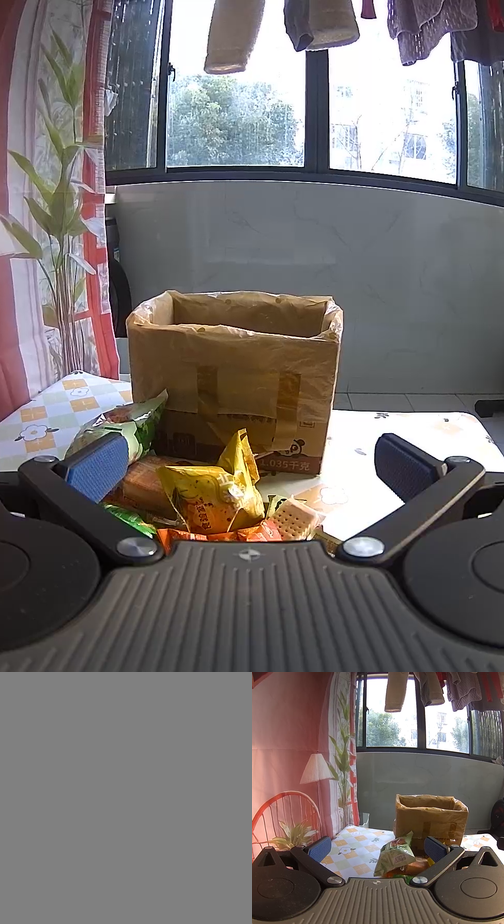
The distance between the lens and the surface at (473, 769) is one hundred fifty-seven centimetres.
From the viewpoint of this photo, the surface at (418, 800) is sixty-nine centimetres away.
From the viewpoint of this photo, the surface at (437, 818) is fifty-one centimetres away.
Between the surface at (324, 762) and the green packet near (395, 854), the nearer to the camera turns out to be the green packet near (395, 854).
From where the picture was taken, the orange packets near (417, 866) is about forty-one centimetres away.
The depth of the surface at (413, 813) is fifty-two centimetres.
